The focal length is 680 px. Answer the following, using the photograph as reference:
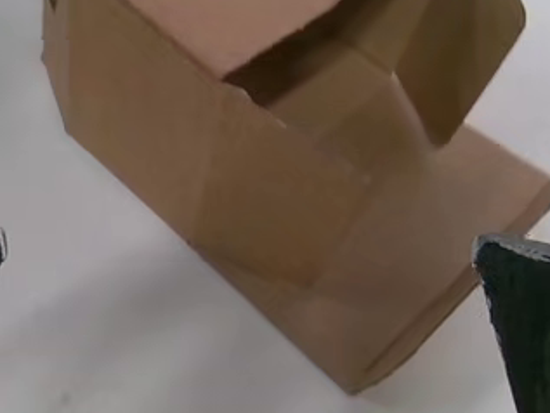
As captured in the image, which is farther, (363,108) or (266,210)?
(363,108)

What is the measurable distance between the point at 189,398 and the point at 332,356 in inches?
1.64

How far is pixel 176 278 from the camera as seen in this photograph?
8.14 inches

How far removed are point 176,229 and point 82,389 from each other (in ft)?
0.19

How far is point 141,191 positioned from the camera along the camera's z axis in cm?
21.7

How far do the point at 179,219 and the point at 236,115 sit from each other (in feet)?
0.18

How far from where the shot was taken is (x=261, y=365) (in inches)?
7.65

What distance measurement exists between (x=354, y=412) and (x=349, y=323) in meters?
0.03

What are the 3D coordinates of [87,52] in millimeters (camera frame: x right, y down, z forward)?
(-55, -45, 194)

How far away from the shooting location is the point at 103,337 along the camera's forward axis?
0.632ft

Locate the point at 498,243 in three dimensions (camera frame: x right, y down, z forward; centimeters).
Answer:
(3.1, 0.5, 10.1)

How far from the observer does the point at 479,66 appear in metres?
0.23

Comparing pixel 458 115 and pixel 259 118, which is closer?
pixel 259 118

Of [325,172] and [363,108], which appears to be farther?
[363,108]

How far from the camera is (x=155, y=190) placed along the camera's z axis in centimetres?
21.0

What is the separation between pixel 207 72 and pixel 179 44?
0.40 inches

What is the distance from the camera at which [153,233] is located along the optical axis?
0.21 meters

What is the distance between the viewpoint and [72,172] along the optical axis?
0.22 meters

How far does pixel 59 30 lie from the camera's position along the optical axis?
20.6cm

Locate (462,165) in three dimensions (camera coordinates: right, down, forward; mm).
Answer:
(62, -14, 244)

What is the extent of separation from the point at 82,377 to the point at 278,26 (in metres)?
0.11
